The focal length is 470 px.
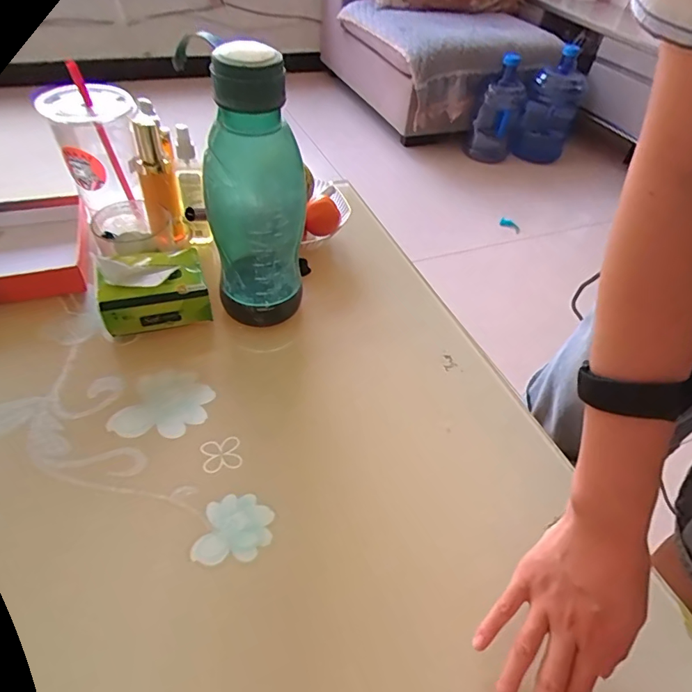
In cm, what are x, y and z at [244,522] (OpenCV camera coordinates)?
(-9.0, 15.6, 42.0)

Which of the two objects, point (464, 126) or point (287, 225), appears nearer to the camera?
point (287, 225)

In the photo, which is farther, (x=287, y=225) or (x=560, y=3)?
(x=560, y=3)

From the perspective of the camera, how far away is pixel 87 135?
56.5 centimetres

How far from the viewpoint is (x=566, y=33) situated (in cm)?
204.5

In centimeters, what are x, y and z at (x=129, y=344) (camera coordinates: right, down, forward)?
(-24.9, -0.2, 54.6)

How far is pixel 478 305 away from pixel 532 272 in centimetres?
21.1

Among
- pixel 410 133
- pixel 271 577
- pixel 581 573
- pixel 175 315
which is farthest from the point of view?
pixel 410 133

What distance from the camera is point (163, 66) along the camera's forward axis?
79.44 inches

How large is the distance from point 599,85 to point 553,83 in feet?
0.691

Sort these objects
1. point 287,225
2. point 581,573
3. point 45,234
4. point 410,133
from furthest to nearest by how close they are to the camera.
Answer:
point 410,133 > point 45,234 > point 287,225 > point 581,573

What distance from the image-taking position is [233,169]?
455mm

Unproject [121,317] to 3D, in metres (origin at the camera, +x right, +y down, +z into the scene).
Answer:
(-0.246, -0.032, 0.519)

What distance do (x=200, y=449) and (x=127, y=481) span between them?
69 mm

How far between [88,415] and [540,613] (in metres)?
0.439

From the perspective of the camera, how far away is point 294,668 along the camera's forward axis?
56.5 centimetres

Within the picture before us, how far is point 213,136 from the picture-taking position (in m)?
0.449

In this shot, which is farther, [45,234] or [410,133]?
[410,133]

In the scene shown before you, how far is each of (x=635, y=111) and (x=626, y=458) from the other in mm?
2041

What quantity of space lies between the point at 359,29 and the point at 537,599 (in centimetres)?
207.7

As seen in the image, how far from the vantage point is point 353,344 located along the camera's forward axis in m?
0.692

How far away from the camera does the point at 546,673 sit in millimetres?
328

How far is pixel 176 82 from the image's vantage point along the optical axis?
2.183 m
